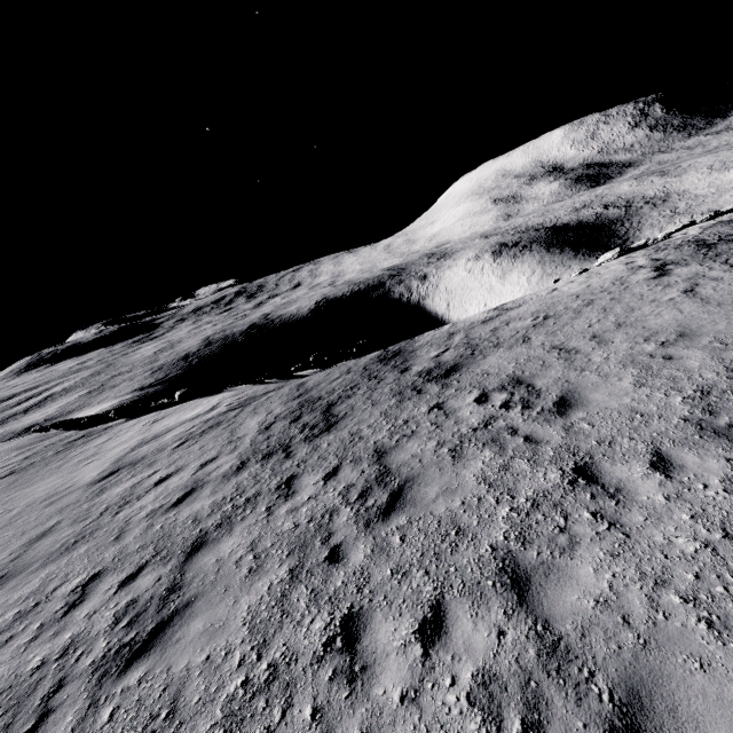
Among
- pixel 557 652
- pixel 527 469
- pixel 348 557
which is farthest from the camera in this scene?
pixel 527 469

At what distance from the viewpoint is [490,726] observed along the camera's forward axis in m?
3.25

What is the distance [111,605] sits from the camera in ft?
20.6

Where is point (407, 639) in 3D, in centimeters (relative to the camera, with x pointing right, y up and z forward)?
(46, -312, 419)

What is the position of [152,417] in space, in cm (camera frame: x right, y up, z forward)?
(-1085, -259, 1862)

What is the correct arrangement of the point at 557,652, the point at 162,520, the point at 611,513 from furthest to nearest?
the point at 162,520 > the point at 611,513 > the point at 557,652

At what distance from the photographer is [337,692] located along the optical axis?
3900 mm

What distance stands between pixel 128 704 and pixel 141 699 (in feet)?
0.51

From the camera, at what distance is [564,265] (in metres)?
73.0

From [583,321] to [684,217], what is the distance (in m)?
89.4

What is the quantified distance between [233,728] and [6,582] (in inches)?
301

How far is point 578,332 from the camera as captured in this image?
11.2 meters

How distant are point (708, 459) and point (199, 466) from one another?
1127cm

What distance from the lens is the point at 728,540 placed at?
4.11 meters

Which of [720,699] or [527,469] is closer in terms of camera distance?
[720,699]

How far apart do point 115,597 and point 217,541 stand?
1.80 m

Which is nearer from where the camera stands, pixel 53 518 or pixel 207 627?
pixel 207 627

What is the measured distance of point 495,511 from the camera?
5.57 meters

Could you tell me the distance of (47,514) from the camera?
425 inches

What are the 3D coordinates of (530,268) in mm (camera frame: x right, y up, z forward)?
(34866, 20774, 77750)

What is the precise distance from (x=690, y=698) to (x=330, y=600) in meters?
3.75

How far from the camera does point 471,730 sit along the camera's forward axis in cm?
327

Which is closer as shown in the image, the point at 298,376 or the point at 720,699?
the point at 720,699
